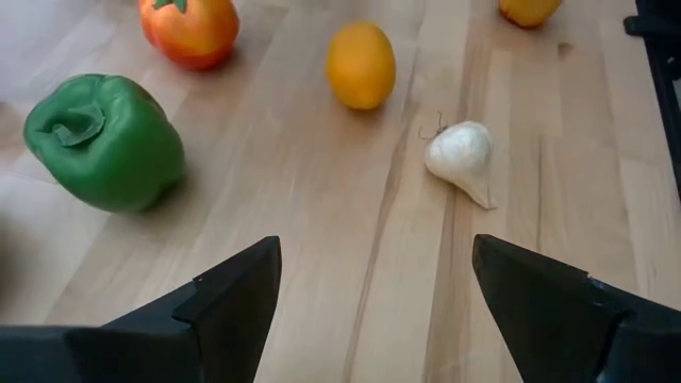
Give me the direct distance from the surface at (144, 103) to the surface at (208, 252). (Unit: centimeters) Number only. -> 10.3
please estimate depth for the surface at (208, 252)
(Unit: centimeters) Number only. -> 23.7
is the camera less than 50 centimetres away from the surface at (35, 296)
(Y/N) -> Y
Is the surface at (144, 103) at a shallower depth than the surface at (409, 218)? (Y/N) -> Y
I need to know which of the surface at (152, 236) and the surface at (513, 354) is farther from the camera. -> surface at (152, 236)
